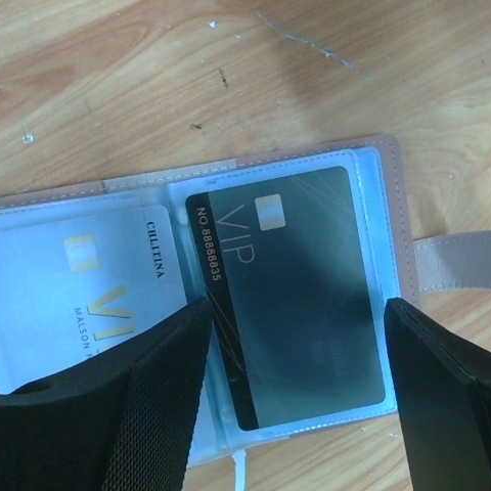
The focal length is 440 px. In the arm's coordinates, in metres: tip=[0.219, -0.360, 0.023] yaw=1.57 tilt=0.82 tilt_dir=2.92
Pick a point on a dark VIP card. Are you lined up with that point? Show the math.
Dark VIP card: at (274, 227)
Where the gripper would land if lowered straight down: (296, 303)
Gap right in the picture ≈ -0.008 m
Gap up in the picture ≈ 0.026 m
Picture right, in the arm's axes = (cos(yaw), sin(yaw)) = (cos(1.57), sin(1.57)) = (0.001, 1.000)
Picture up, in the arm's axes = (-sin(yaw), cos(yaw)) = (-1.000, 0.001)
Move = gap right * picture right + gap up * picture up = -0.008 * (0.001, 1.000) + 0.026 * (-1.000, 0.001) = (-0.026, -0.008) m
Target = tip + move = (0.219, -0.360) + (-0.026, -0.008) = (0.193, -0.368) m
Length of the move = sqrt((-0.026)^2 + (-0.008)^2) = 0.027 m
Lined up (within 0.02 m)? 0.027 >= 0.02, so no
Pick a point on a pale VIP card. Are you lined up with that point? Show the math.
Pale VIP card: at (79, 276)
Where the gripper would land if lowered straight down: (296, 303)
Gap right in the picture ≈ -0.069 m
Gap up in the picture ≈ 0.010 m
Picture right, in the arm's axes = (cos(yaw), sin(yaw)) = (cos(1.57), sin(1.57)) = (0.001, 1.000)
Picture up, in the arm's axes = (-sin(yaw), cos(yaw)) = (-1.000, 0.001)
Move = gap right * picture right + gap up * picture up = -0.069 * (0.001, 1.000) + 0.010 * (-1.000, 0.001) = (-0.010, -0.069) m
Target = tip + move = (0.219, -0.360) + (-0.010, -0.069) = (0.209, -0.429) m
Length of the move = sqrt((-0.010)^2 + (-0.069)^2) = 0.070 m
Lined up (within 0.02 m)? 0.070 >= 0.02, so no
